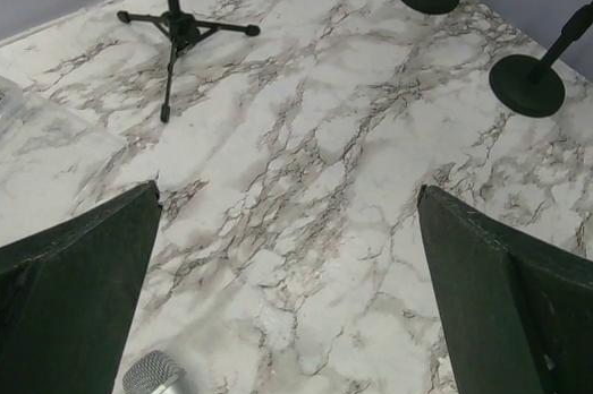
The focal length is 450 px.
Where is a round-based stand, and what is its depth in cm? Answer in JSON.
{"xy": [528, 99], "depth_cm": 62.6}
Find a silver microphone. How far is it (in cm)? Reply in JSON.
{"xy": [153, 384], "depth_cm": 35.8}
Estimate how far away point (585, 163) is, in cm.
59.4
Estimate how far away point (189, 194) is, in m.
0.50
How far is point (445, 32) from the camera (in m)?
0.70
